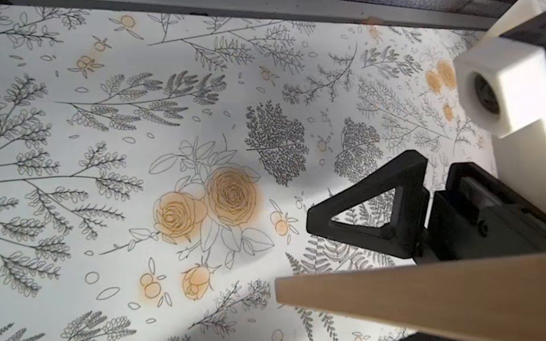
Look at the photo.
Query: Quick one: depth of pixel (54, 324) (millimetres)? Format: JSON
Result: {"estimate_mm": 194}
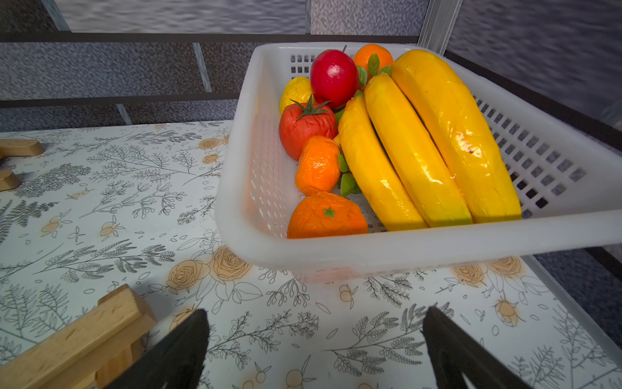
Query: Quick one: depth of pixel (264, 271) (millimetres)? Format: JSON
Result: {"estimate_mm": 194}
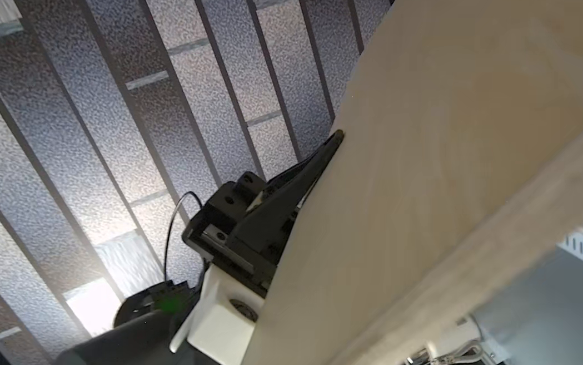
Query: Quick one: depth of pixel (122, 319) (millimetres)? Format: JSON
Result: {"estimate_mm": 250}
